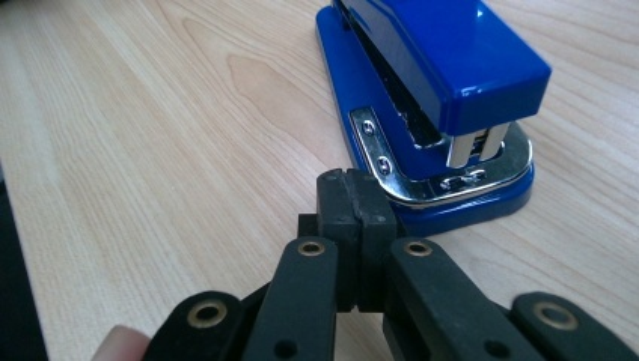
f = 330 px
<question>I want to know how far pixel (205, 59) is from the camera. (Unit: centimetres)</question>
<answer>18.6</answer>
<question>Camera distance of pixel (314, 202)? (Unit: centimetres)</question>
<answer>12.6</answer>
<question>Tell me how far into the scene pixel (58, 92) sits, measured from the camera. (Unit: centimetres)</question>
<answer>19.3</answer>
